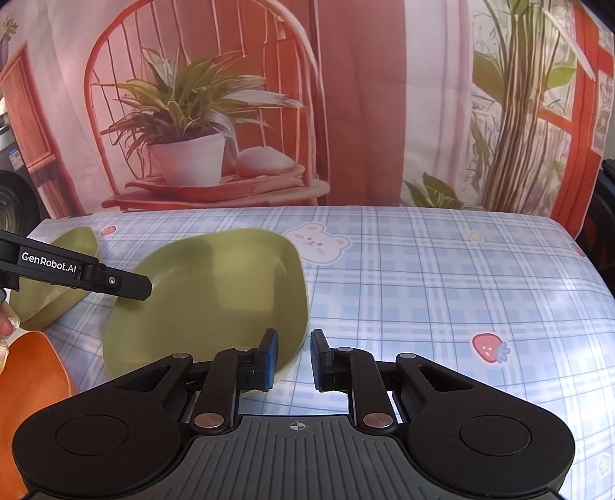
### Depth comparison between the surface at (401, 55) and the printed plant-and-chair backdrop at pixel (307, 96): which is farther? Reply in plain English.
The printed plant-and-chair backdrop at pixel (307, 96) is further.

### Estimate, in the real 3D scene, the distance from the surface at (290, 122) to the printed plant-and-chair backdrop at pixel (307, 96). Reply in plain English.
It's about 5 centimetres.

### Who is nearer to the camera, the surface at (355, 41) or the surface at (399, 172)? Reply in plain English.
The surface at (355, 41) sits closer.

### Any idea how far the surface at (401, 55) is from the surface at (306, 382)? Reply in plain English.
approx 37 centimetres

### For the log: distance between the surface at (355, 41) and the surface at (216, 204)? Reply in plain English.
About 33 centimetres, straight-line.

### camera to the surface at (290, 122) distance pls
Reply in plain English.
About 37 centimetres.

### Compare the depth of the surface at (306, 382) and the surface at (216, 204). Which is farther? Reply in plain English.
That's the surface at (216, 204).

